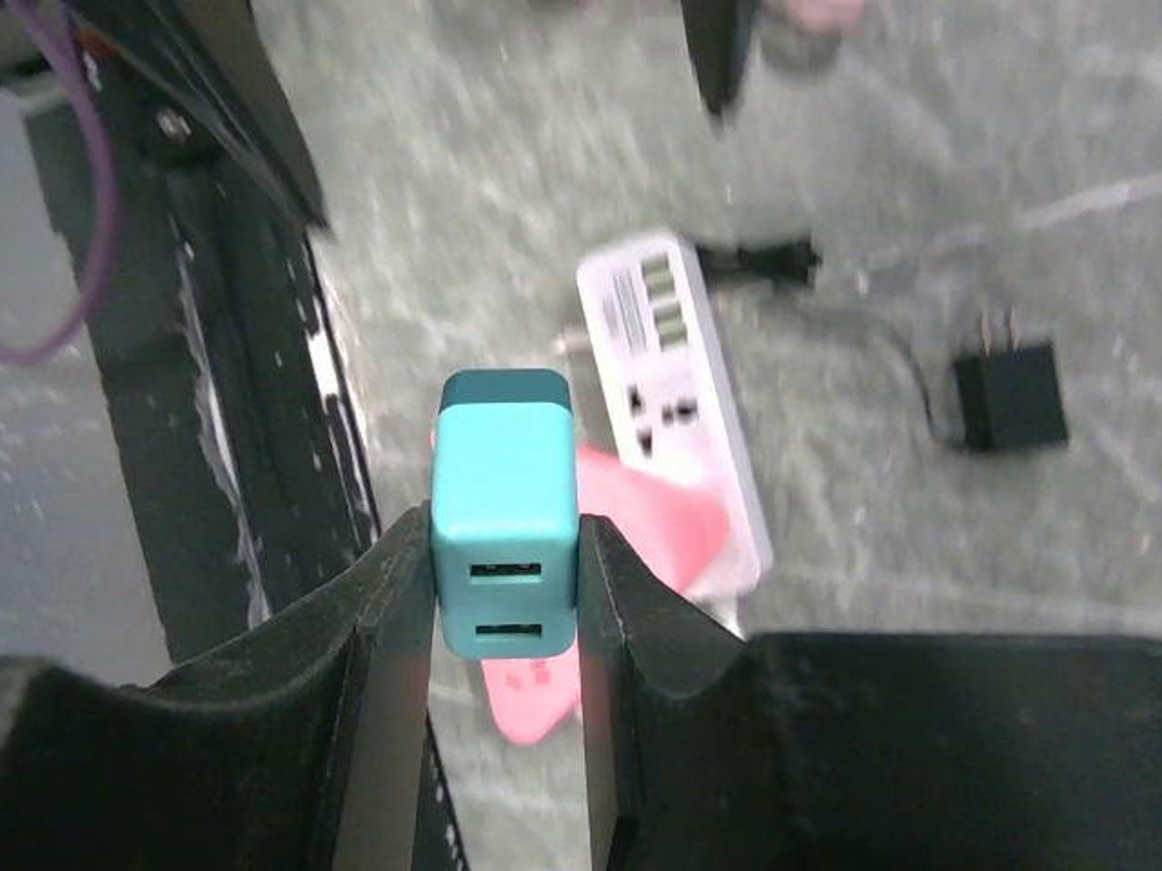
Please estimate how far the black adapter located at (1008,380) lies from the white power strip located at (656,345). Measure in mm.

approximately 157 millimetres

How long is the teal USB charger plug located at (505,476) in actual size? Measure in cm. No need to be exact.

approximately 6 centimetres

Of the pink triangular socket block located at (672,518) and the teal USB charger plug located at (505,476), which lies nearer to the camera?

the teal USB charger plug

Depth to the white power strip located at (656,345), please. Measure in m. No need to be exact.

approximately 0.34 metres

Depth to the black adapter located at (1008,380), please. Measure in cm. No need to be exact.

approximately 35 centimetres

